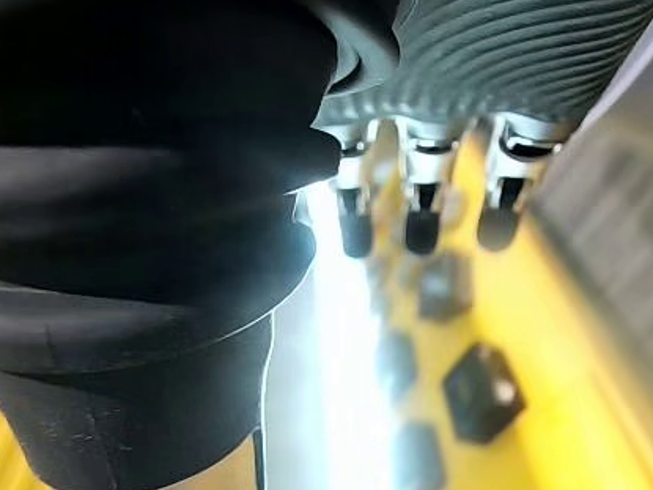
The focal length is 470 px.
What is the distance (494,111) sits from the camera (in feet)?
0.327

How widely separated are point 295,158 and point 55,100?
0.027 meters

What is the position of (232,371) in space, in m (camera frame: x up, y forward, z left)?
(-0.018, 0.067, 0.013)

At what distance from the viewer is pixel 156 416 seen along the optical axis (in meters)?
0.063

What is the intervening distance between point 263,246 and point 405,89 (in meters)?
0.046

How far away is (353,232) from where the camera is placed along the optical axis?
0.176 metres

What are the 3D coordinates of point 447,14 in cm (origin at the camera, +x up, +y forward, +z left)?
(3.4, 7.4, -1.8)

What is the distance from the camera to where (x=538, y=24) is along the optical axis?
7.5 centimetres

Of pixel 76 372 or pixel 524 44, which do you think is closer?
pixel 76 372

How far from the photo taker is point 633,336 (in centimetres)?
65.5

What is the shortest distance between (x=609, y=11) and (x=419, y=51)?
0.029 meters

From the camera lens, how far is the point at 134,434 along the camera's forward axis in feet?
0.208

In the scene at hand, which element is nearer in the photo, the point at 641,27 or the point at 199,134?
the point at 199,134

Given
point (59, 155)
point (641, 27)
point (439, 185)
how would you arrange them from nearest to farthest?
point (59, 155), point (641, 27), point (439, 185)

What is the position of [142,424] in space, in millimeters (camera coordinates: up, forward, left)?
(-24, 63, 25)

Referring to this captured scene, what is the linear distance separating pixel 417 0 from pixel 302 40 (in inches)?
0.92

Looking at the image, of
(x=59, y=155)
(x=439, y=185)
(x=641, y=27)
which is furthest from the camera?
(x=439, y=185)

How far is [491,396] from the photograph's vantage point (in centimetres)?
63.8

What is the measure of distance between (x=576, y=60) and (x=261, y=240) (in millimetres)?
63

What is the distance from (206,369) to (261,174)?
0.089 ft

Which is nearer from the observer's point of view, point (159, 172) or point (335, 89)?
point (159, 172)

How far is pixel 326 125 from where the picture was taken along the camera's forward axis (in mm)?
112

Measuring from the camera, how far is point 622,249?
712 millimetres
